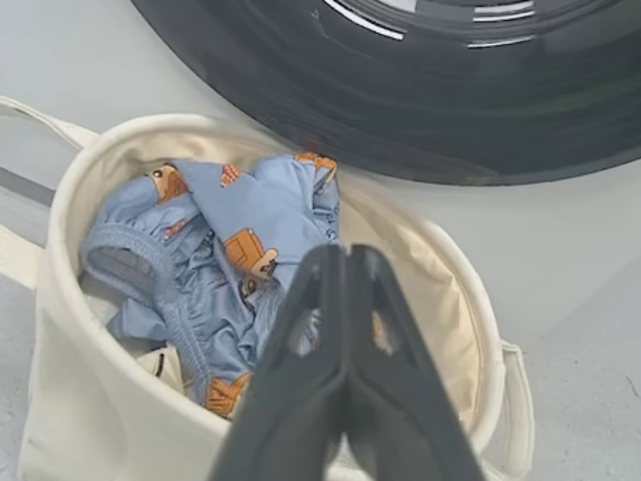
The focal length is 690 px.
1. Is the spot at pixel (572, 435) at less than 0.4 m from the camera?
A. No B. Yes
A. No
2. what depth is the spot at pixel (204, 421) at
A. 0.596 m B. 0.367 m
B. 0.367 m
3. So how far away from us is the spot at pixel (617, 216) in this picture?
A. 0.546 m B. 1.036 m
A. 0.546 m
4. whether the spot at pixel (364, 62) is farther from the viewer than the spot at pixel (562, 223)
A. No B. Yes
A. No
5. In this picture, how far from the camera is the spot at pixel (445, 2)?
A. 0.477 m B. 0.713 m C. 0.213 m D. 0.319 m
A. 0.477 m
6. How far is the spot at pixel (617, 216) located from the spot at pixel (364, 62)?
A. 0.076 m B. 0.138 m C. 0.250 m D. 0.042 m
C. 0.250 m
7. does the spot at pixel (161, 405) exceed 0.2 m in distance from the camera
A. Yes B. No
A. Yes
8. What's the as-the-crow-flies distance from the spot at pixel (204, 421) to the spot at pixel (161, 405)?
0.025 m
